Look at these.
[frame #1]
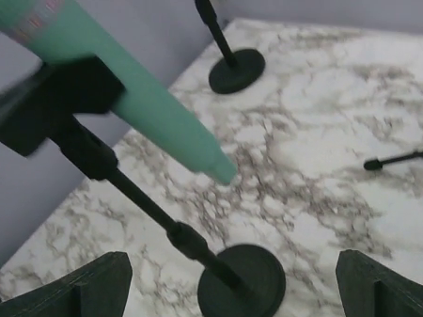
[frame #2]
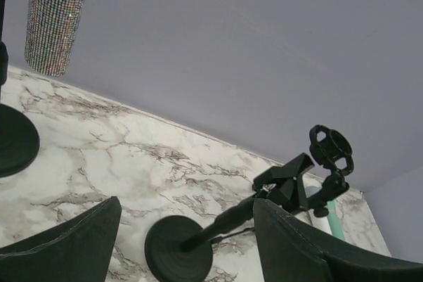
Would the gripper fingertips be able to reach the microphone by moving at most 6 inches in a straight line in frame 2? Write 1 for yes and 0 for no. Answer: 0
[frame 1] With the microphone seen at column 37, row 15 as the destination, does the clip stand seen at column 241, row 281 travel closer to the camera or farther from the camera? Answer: Closer.
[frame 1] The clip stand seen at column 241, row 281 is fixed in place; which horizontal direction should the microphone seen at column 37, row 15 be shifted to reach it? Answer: Right.
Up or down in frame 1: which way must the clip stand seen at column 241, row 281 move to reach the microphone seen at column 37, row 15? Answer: Up.
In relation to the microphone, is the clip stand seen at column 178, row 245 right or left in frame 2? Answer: Right.
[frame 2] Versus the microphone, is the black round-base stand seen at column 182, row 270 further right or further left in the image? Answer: Right.
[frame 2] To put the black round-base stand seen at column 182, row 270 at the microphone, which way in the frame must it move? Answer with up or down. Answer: Up.
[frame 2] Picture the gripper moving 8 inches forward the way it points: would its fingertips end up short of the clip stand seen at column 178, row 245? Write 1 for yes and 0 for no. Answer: 0
